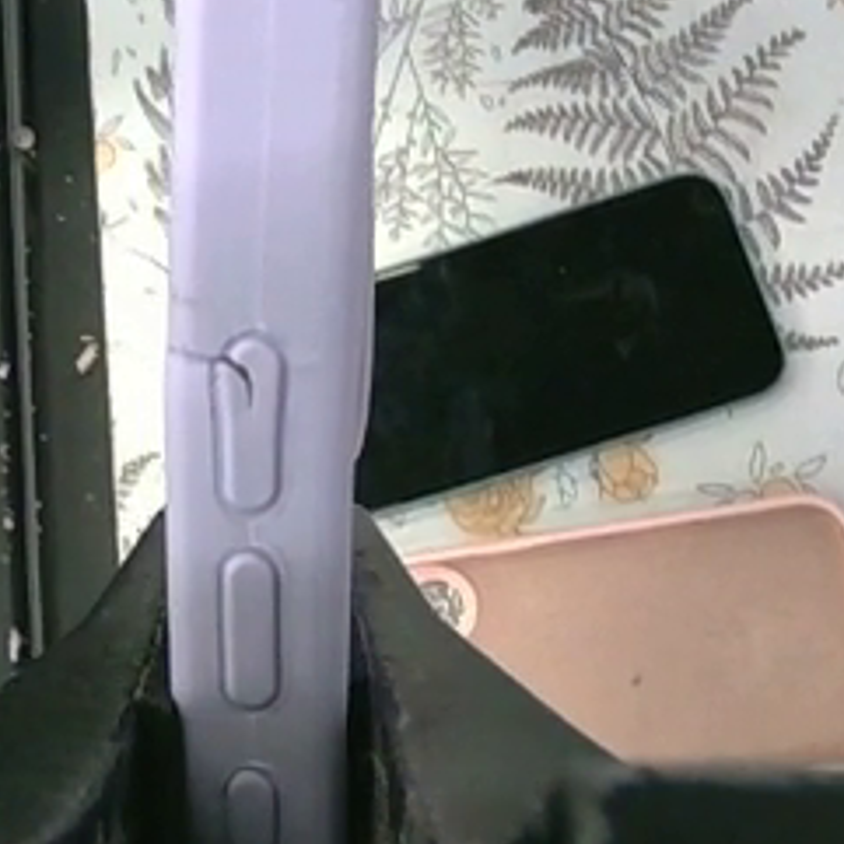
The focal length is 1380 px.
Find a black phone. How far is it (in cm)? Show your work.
Position in the image: (562, 334)
Edges: (508, 231), (579, 451)
Size in pixels = sqrt((579 - 508)^2 + (451 - 231)^2) = 231 px
Actual size ≈ 6.9 cm
Distance from the camera = focal length * actual size / size in pixels = 1380 * 6.9 / 231 = 41.2 cm
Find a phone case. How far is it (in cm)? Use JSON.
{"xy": [695, 639], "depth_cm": 38.3}
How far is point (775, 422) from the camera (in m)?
0.394
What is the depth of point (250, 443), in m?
0.085
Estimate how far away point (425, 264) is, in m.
0.416
